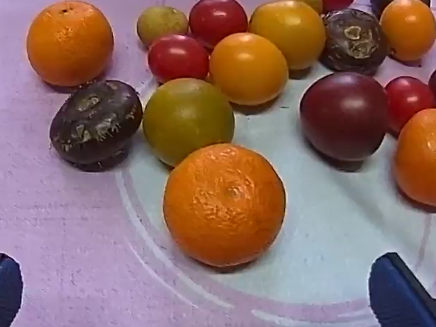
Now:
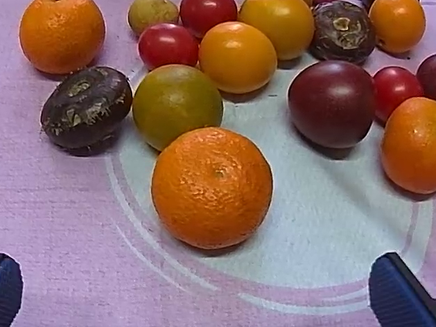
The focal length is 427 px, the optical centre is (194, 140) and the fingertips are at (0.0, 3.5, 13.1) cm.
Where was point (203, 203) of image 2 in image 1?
[216, 222]
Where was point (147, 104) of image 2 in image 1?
[158, 121]
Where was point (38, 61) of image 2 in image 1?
[47, 74]
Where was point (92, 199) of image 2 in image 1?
[104, 216]
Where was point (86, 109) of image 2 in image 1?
[96, 124]
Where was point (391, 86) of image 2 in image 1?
[403, 96]
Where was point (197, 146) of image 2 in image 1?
[210, 164]
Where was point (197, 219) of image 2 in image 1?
[211, 239]
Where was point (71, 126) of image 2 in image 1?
[81, 142]
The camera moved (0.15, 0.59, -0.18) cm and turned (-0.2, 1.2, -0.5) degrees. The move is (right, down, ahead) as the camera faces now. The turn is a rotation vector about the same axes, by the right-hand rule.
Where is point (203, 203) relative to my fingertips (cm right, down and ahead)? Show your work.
Match in image 1: (216, 222)
Lens distortion: small
Corrected for the turn = (216, 222) rotated by (0.2, -1.2, 0.5) degrees = (206, 221)
Shift in y = 221 - 203 = 18 px
Pixels from centre = 221 - 140 = 81 px
Depth = (focal length × move down - pixels from centre × move ahead) / shift = (427 × 0.59 - 81 × (-0.18)) / 18 = (251.93 - (-14.58)) / 18 = 266.51 / 18 = 14.8 cm
Right of the camera = (x - centre x) × depth / focal length = (203 - 194) × 14.8 / 427 = 0.3 cm
Down from the camera = (y - centre y) × depth / focal length = (203 - 140) × 14.8 / 427 = 2.2 cm
From the fingertips = (right, down, depth) - fingertips = (0.3, 2.2, 14.8) - (0.0, 3.5, 13.1) = (0.3, -1.3, 1.7) cm
Is that point where the fingertips would close? no
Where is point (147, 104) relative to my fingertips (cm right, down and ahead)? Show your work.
Match in image 1: (158, 121)
Lens distortion: small
Corrected for the turn = (158, 121) rotated by (0.2, -1.2, 0.5) degrees = (149, 119)
Shift in y = 119 - 104 = 15 px
Pixels from centre = 119 - 140 = -21 px
Depth = (focal length × move down - pixels from centre × move ahead) / shift = (427 × 0.59 - (-21) × (-0.18)) / 15 = (251.93 - 3.78) / 15 = 248.15 / 15 = 16.5 cm
Right of the camera = (x - centre x) × depth / focal length = (147 - 194) × 16.5 / 427 = -1.8 cm
Down from the camera = (y - centre y) × depth / focal length = (104 - 140) × 16.5 / 427 = -1.4 cm
From the fingertips = (right, down, depth) - fingertips = (-1.8, -1.4, 16.5) - (0.0, 3.5, 13.1) = (-1.8, -4.9, 3.4) cm
Is that point where the fingertips would close? no
